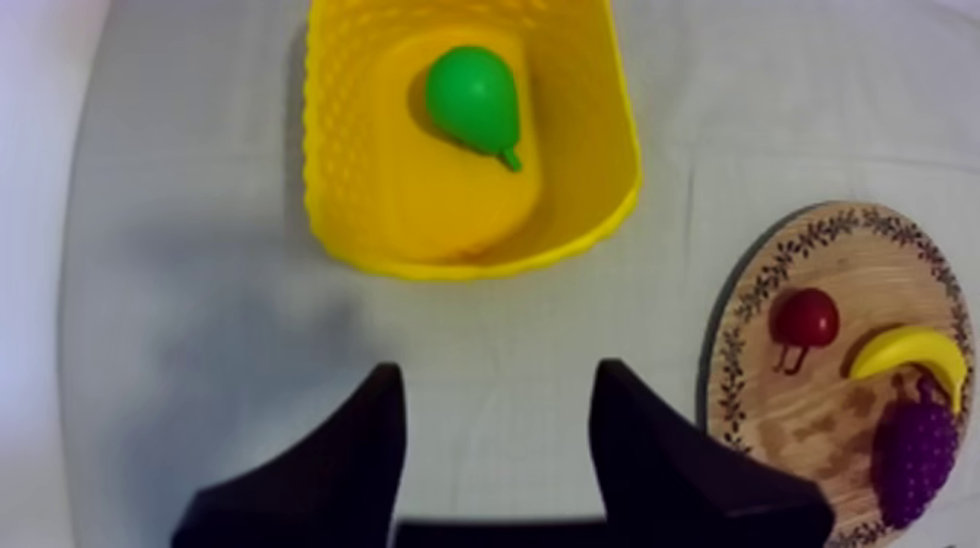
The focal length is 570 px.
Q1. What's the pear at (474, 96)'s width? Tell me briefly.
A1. 6.5 cm wide.

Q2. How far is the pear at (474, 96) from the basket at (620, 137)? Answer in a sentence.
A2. The distance is about 10.4 cm.

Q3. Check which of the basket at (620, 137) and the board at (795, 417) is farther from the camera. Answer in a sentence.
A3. The board is farther.

